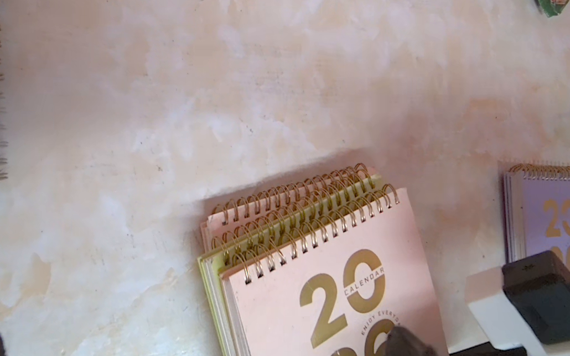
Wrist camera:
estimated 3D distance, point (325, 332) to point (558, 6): 46 centimetres
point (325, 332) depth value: 24 centimetres
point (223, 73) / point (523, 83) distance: 37 centimetres
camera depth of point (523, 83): 47 centimetres
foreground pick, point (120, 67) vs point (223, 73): point (120, 67)
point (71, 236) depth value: 19 centimetres
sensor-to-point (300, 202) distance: 27 centimetres
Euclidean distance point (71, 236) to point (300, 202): 15 centimetres
